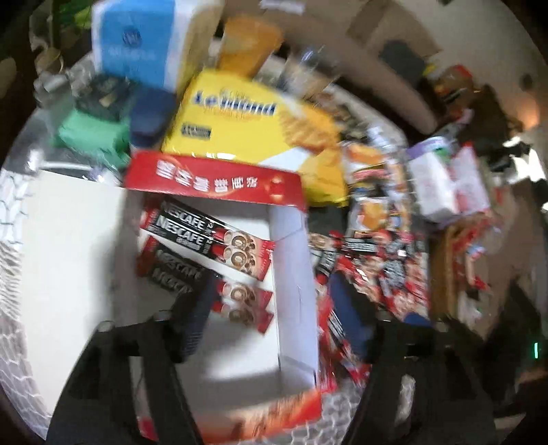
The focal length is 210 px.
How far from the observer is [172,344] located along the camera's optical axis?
0.207 feet

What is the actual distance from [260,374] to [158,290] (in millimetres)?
140

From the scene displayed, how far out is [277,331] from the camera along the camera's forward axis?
209 millimetres

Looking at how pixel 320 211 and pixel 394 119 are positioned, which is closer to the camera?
pixel 320 211

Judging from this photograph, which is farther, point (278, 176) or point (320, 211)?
point (320, 211)

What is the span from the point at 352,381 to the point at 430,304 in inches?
11.18

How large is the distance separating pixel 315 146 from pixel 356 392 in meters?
0.349

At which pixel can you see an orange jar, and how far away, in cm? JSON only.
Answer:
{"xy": [247, 45], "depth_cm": 19.4}

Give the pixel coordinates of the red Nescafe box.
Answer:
(295, 294)

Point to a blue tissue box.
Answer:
(137, 45)

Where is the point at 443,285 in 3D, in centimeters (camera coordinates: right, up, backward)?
(35.6, -13.5, -31.7)

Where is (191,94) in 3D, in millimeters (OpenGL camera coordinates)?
(-85, 133, -182)

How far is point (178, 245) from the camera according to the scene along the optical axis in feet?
0.619

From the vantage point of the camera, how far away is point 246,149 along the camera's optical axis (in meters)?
0.186

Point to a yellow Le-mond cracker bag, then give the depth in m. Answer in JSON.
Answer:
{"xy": [253, 123], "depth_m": 0.199}

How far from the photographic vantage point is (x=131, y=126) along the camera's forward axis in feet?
0.449

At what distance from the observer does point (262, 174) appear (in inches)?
6.82

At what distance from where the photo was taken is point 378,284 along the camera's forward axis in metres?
0.276

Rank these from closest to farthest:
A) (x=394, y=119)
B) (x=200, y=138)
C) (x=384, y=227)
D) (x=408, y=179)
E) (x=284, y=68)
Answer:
(x=200, y=138) → (x=284, y=68) → (x=384, y=227) → (x=408, y=179) → (x=394, y=119)

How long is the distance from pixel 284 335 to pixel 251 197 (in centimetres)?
14.5

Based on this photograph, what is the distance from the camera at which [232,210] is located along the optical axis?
0.737 ft
